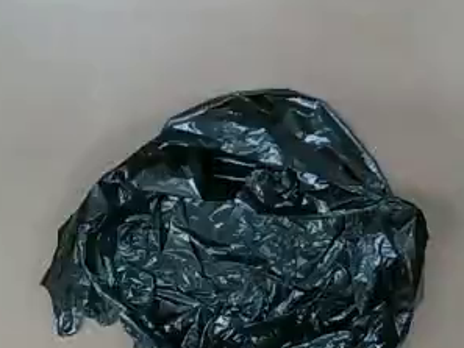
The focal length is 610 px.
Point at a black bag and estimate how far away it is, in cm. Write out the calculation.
Pixel: (250, 245)
Edges: (111, 172), (402, 339)
Apparent size = √((402 - 111)² + (339 - 172)²) = 336 px
Physical size ≈ 33.7 cm
Depth = focal length × physical size / apparent size = 610 × 33.7 / 336 = 61.2 cm
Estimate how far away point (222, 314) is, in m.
0.658
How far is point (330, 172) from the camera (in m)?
0.539
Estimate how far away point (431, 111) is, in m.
0.618
